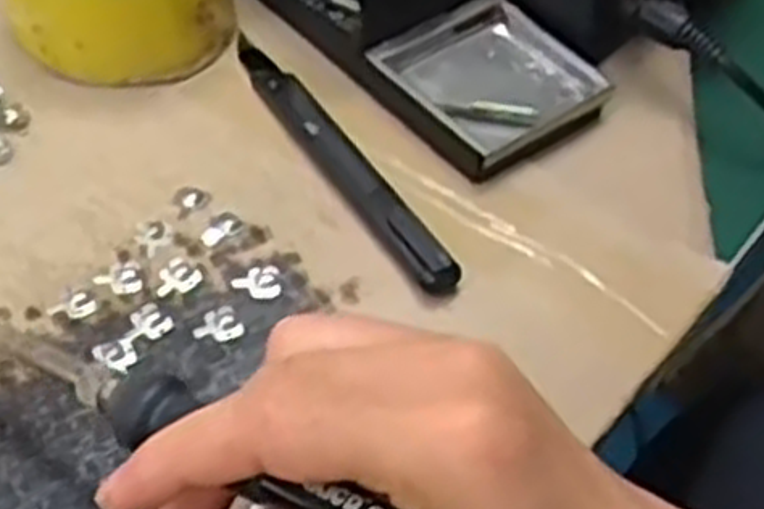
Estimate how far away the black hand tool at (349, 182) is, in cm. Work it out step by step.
Edge pixels: (237, 43), (453, 294)
True size across the view ~ 12.0 cm
Size in pixels = sqrt((453 - 237)**2 + (294 - 43)**2) = 331 px
Focal length ~ 1210 px
Distance = focal length * true size / size in pixels = 1210 * 12.0 / 331 = 43.9 cm
